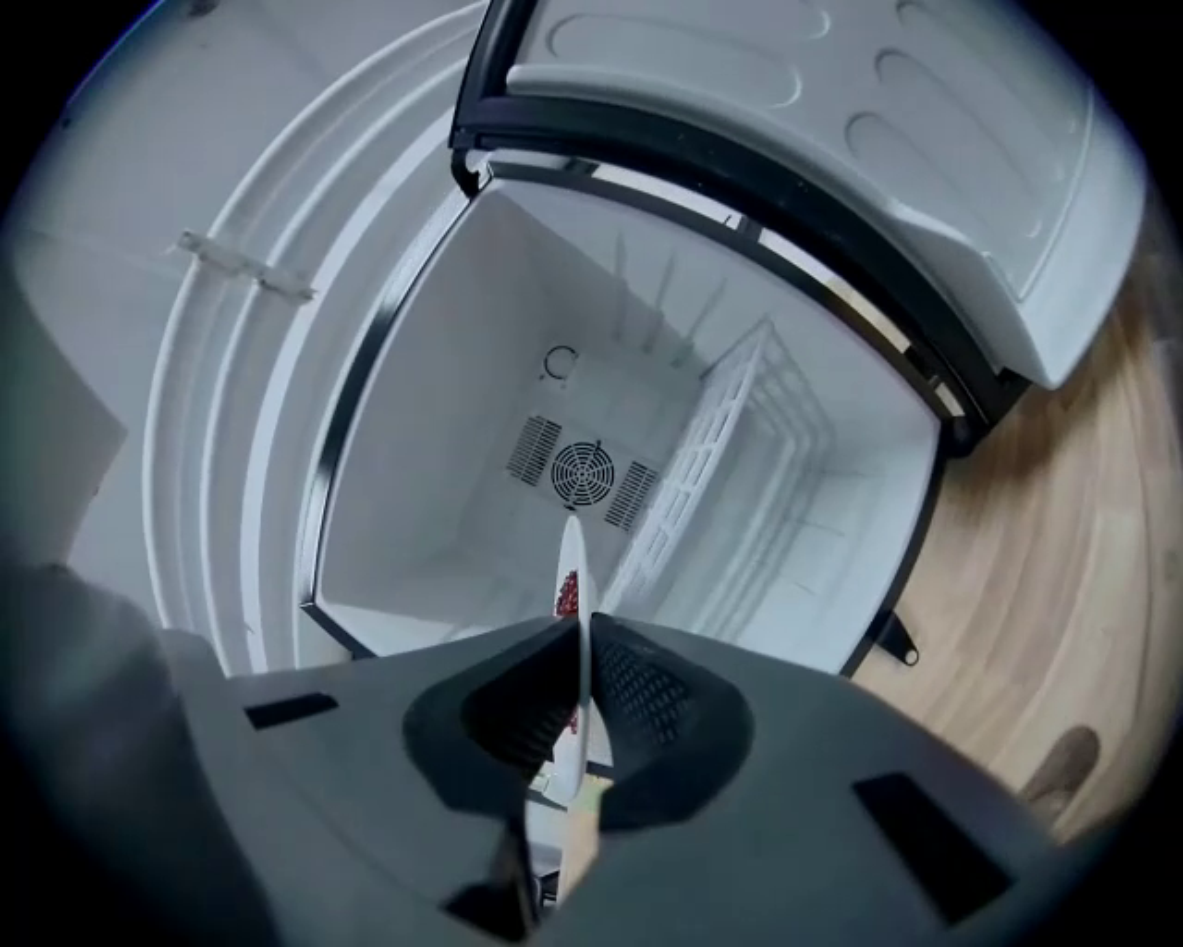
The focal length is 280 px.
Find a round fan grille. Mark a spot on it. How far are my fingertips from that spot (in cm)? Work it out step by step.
Where the fingertips would meet: pixel (573, 610), depth ≈ 10.7 cm
Round fan grille: pixel (581, 472), depth ≈ 36.0 cm
Ahead = object depth - fingertip depth = 36.0 - 10.7 = 25.3 cm
Right of the fingertips ≈ -0.5 cm
Down from the fingertips ≈ -6.2 cm
Distance = √(ahead² + right² + down²) = √(25.3² + (-0.5)² + (-6.2)²) = 26.1 cm
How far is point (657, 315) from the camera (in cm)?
23.9
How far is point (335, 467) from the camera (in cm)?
16.2
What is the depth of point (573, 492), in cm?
36.2
